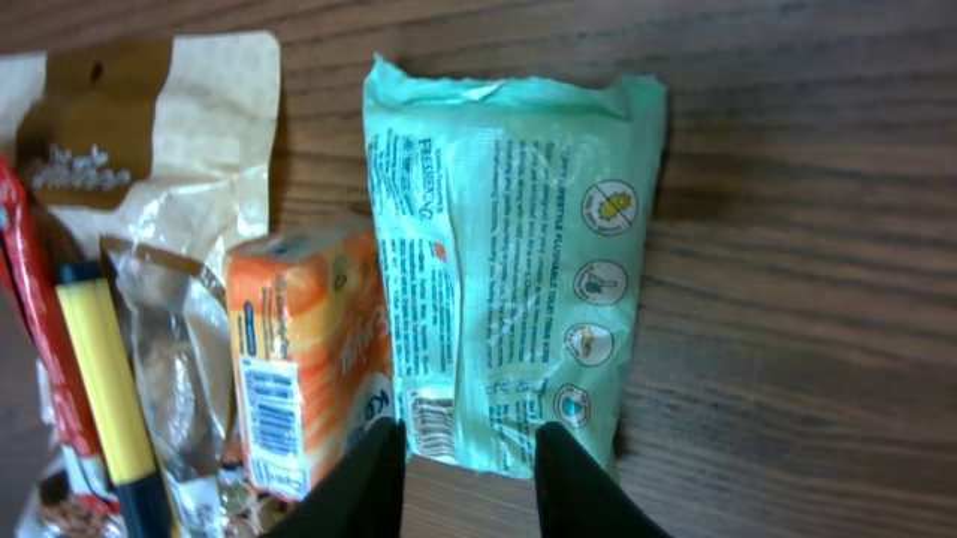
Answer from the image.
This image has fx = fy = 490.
In a coordinate system for this image where y increases upward, would the orange plastic-wrapped packet at 304,281 get a lower y value than the teal packet at 513,162?
Answer:
yes
If the frame were rotated by two half-turns, where would the orange plastic-wrapped packet at 304,281 sit relative to the teal packet at 513,162, left or right?
Answer:
left
With the least rotation, the arm should get the orange plastic-wrapped packet at 304,281 off the edge of the image. Should the camera yaw left or right?
Answer:
right
